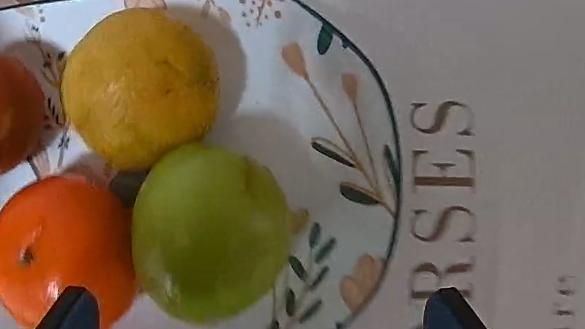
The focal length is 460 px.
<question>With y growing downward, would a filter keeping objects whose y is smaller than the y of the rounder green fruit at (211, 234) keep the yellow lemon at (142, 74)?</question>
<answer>Yes.</answer>
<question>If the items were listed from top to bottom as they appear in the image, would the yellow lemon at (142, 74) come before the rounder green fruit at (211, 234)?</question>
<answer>Yes.</answer>
